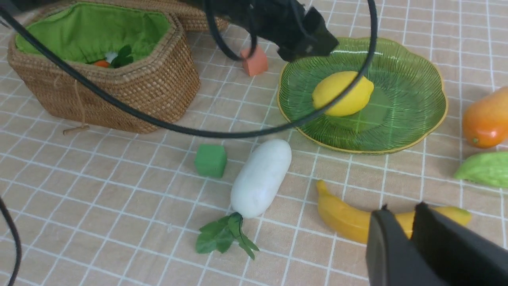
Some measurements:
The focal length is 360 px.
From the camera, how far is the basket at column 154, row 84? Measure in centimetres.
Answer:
around 50.7 cm
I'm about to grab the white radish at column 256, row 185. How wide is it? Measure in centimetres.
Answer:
around 5.5 cm
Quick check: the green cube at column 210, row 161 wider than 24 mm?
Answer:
yes
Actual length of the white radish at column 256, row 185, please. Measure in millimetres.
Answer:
around 117 mm
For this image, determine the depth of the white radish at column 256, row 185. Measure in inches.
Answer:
around 17.8 in
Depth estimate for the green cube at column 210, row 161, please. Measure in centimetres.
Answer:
around 49.7 cm
